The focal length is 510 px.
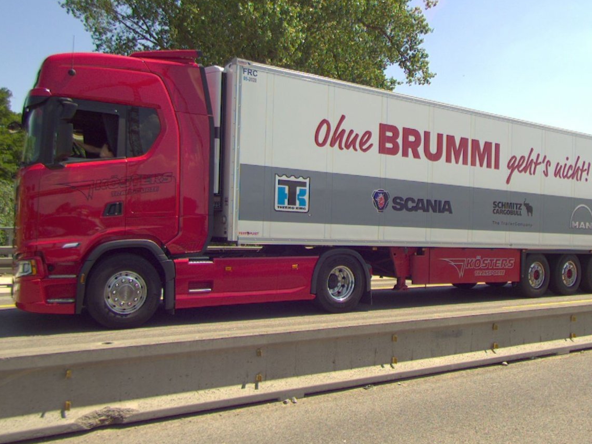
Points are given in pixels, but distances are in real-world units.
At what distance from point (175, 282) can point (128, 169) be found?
1.76 m

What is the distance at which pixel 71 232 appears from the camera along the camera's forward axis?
7.12 m

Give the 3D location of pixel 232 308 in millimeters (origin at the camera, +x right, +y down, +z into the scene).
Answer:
(-1089, 1425, 8831)

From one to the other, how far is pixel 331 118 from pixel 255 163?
1.74 meters

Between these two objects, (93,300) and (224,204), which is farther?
(224,204)

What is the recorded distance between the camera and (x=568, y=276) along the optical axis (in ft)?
42.5

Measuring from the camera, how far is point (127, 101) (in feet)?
24.3

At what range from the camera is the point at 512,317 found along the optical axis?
6.11 meters

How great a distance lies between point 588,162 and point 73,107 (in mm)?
12010

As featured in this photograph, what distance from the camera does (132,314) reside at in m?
7.36

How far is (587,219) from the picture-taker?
1307 centimetres

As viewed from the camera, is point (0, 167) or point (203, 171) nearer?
point (203, 171)

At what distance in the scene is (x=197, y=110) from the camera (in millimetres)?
7917

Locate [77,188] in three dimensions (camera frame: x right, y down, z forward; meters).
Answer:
(-3.00, -0.44, 7.11)

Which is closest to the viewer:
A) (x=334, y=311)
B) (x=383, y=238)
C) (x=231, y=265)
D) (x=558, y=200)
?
(x=231, y=265)

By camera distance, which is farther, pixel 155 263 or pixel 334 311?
pixel 334 311

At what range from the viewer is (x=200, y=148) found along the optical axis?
7937mm

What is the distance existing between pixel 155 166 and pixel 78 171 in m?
1.07

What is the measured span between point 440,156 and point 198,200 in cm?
523

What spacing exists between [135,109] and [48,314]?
133 inches

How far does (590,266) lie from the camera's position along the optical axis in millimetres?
13237

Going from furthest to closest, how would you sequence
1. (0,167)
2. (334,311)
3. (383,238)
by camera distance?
(0,167) > (383,238) > (334,311)

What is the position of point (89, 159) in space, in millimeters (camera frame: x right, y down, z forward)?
(-2864, -829, 7200)
